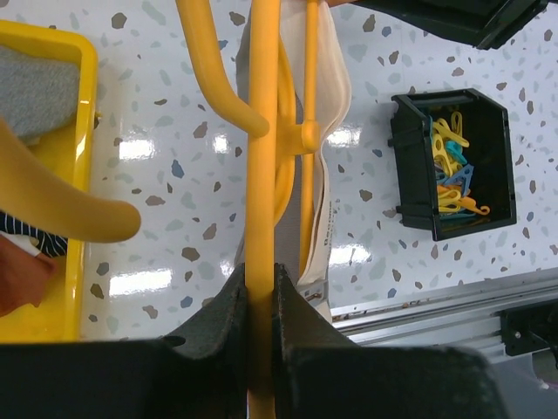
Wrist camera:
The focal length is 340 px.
Along the viewing direction, how far away is the spot at <535, 272> (inches)? No need to be exact. Answer in JSON. -> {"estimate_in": 21}
Is it more than 6in from the camera to the spot at <293, 135>? Answer in JSON. -> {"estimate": false}
Depth estimate for the spot at <472, 262>, please. Give it in inches. No need to be exact. Answer in JSON. -> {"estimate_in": 19}
